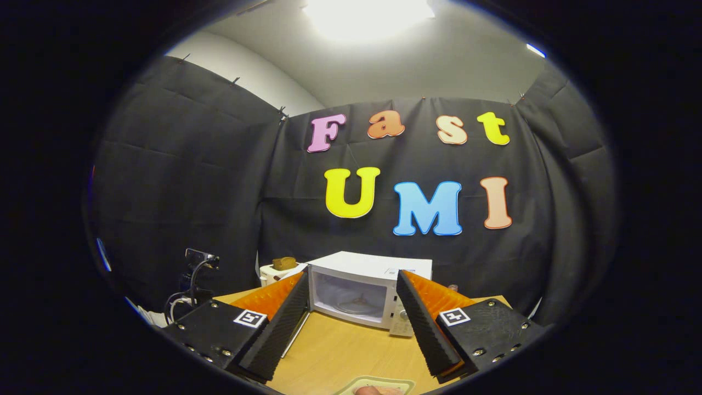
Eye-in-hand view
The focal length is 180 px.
Which is nearer to the camera, would you say: the spot at (298, 125) or the spot at (294, 213)? -> the spot at (294, 213)
The spot at (449, 237) vs the spot at (269, 238), which is nearer the lens? -> the spot at (449, 237)
how far the spot at (449, 237) from the spot at (231, 265) -> about 1419 mm
Find which of the spot at (442, 230) and the spot at (231, 265) lies farther from the camera. -> the spot at (231, 265)
Range to the spot at (266, 236)? -> about 1077 mm
